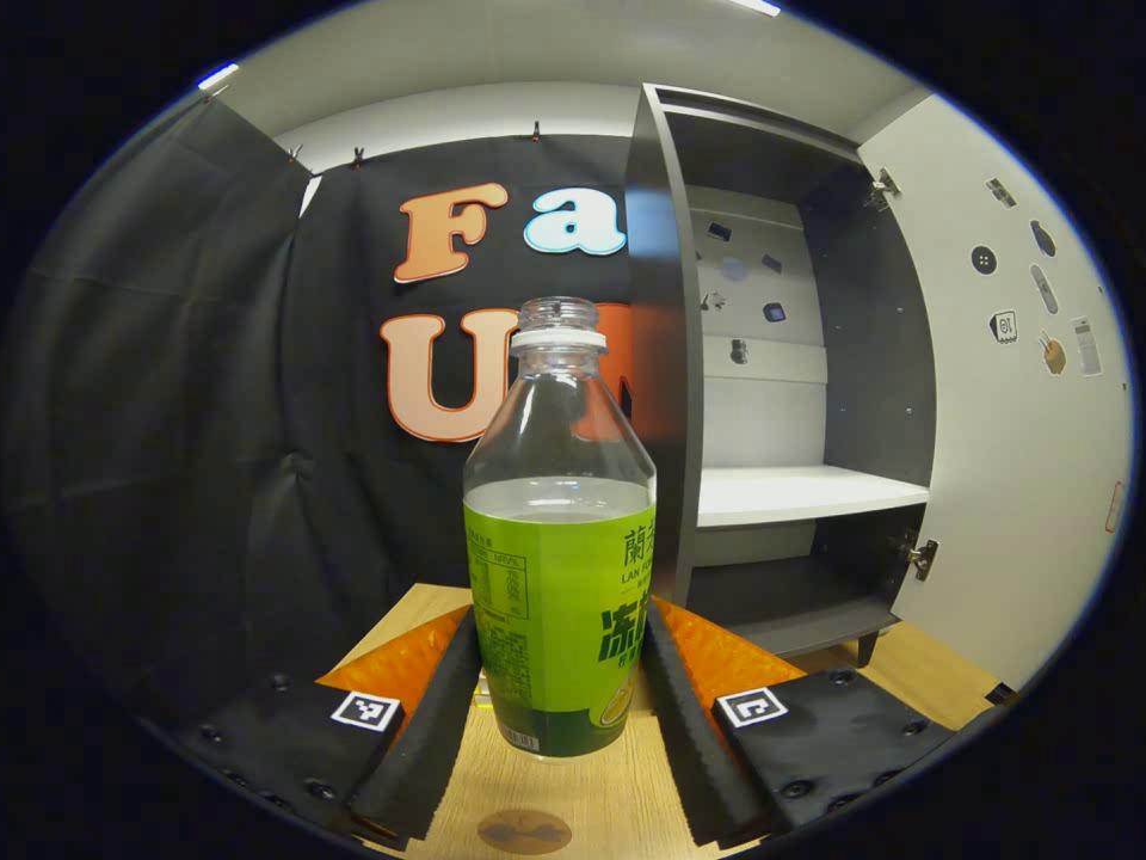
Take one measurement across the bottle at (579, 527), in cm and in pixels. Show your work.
True span ≈ 5.4 cm
Edges: (466, 527), (654, 527)
Apparent span = 654 - 466 = 188 px
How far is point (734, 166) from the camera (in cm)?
45.9
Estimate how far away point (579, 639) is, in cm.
9.4
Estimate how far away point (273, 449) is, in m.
0.651
